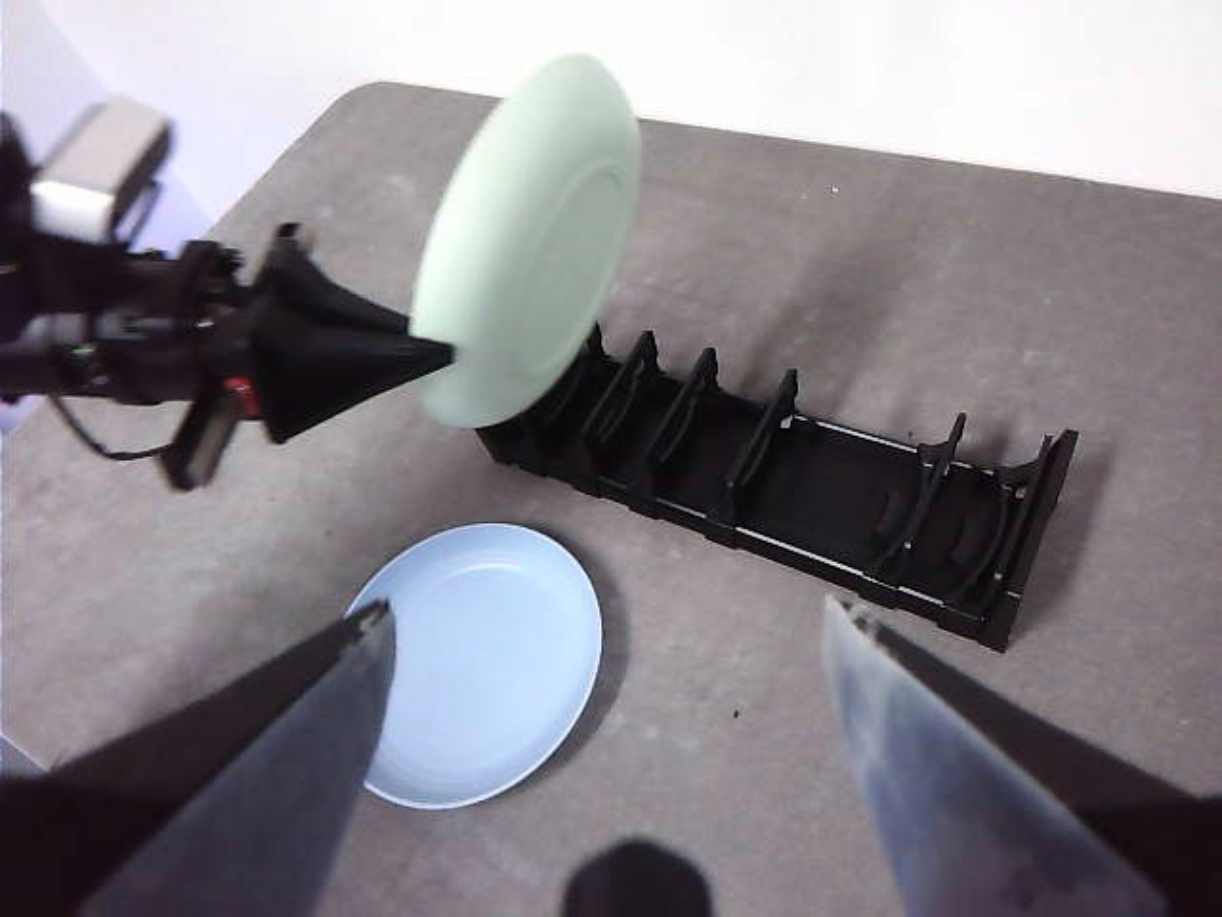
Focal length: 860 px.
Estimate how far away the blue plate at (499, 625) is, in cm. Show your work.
Real size ≈ 19.4 cm
Opposite edges: (466, 525), (493, 795)
Size in the image = √((493 - 466)² + (795 - 525)²) = 271 px
Depth = focal length · real size / size in the image = 860 · 19.4 / 271 = 61.6 cm
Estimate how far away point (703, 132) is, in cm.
86.8
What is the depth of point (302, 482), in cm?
73.5
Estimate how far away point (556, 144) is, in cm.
40.1
